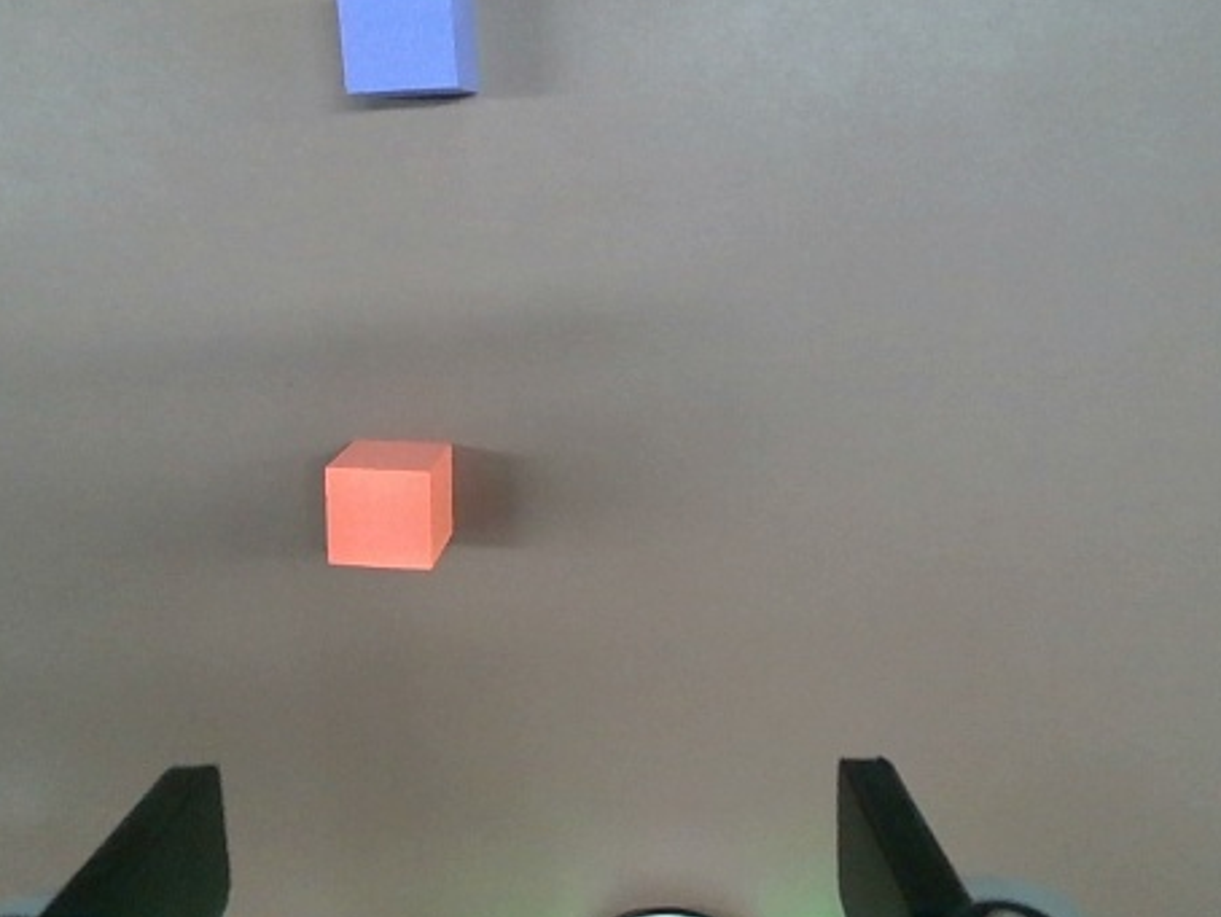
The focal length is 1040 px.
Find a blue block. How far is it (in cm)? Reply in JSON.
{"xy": [407, 20], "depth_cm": 53.4}
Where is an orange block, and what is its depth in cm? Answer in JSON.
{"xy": [388, 488], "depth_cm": 60.0}
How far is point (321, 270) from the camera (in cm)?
63.3
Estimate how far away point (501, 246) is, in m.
0.62
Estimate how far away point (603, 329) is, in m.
0.63
